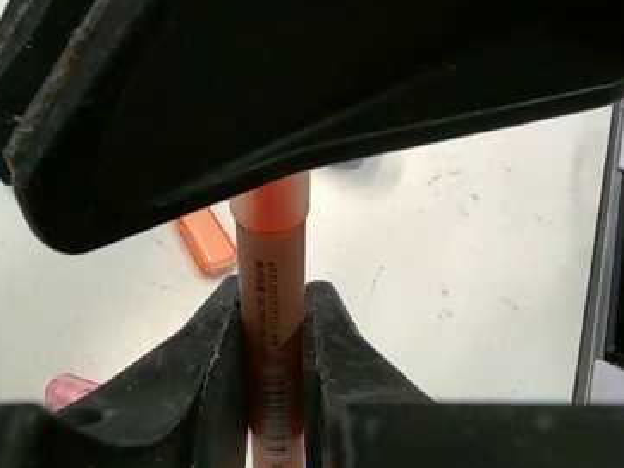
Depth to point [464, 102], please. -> Roughly 86 mm.
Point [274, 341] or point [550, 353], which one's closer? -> Point [274, 341].
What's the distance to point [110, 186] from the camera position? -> Roughly 70 mm.
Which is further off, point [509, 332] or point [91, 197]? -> Point [509, 332].
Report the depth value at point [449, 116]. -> Roughly 86 mm.
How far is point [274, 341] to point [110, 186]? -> Roughly 53 mm.
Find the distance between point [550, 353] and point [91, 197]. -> Roughly 462 mm.
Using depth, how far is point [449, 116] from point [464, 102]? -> Roughly 3 mm.
